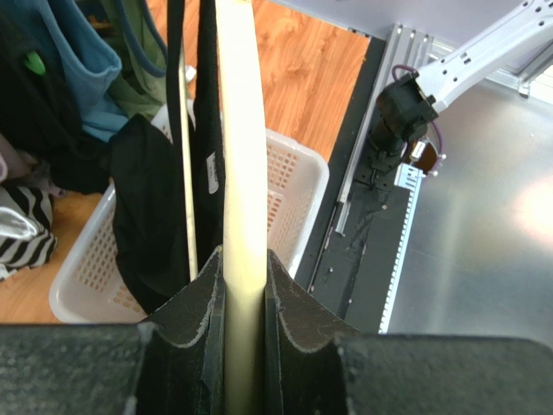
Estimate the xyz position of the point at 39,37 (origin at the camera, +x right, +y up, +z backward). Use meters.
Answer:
(-0.215, 0.154, -0.321)

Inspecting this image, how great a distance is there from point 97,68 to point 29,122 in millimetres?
91

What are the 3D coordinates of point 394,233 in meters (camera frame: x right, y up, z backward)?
(0.196, -0.043, -0.641)

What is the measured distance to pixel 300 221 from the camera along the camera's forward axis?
52.6cm

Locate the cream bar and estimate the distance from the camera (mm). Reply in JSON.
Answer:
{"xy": [241, 173], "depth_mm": 107}

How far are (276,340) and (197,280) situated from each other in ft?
0.124

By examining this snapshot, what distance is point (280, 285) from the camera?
10.6 centimetres

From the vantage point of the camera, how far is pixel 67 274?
0.430 meters

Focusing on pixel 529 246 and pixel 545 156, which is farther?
pixel 545 156

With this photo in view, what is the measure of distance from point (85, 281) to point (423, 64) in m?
0.761

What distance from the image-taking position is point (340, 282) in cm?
59.6

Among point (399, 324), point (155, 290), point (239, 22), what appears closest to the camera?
point (239, 22)

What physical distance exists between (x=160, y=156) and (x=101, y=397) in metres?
0.509

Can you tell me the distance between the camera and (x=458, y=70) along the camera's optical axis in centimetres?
54.6

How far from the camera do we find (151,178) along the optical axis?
0.503 metres

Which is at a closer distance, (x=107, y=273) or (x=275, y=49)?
(x=107, y=273)

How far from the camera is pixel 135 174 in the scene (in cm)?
49.0

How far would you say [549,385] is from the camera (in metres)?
0.033
